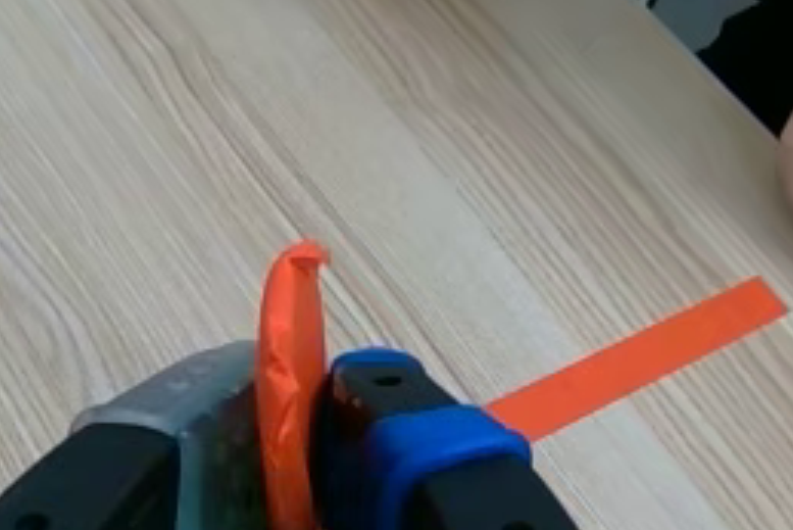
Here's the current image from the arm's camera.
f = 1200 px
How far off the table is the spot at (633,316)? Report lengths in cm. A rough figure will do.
0 centimetres
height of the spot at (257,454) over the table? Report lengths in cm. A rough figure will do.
24 centimetres
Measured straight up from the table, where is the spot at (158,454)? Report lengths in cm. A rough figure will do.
25 centimetres
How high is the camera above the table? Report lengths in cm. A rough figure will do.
34 centimetres
